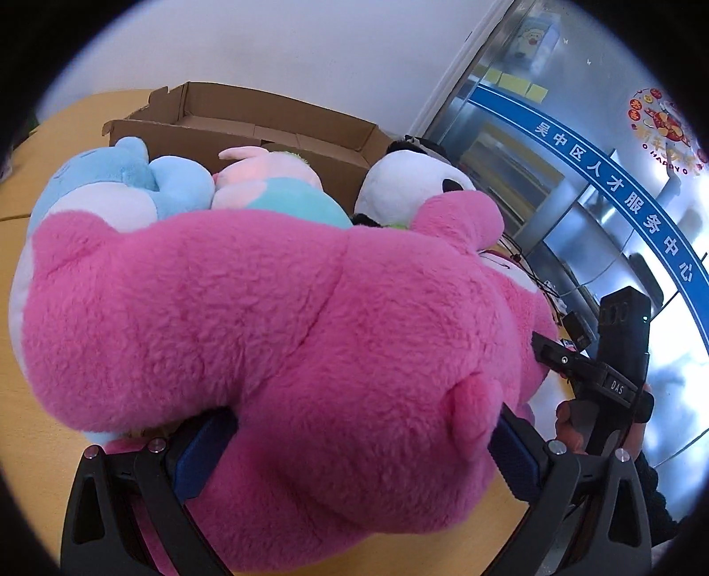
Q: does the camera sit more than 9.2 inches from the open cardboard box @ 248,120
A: Yes
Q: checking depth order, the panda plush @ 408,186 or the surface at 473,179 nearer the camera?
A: It's the panda plush @ 408,186.
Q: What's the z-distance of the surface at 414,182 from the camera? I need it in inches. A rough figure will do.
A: The depth is 9 inches.
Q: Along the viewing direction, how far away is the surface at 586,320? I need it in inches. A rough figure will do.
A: It's roughly 20 inches from the lens.
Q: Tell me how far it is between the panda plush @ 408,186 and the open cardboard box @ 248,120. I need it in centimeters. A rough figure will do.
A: Close to 42 centimeters.
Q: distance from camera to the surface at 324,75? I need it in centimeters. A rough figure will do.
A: The surface at 324,75 sits about 68 centimeters away.
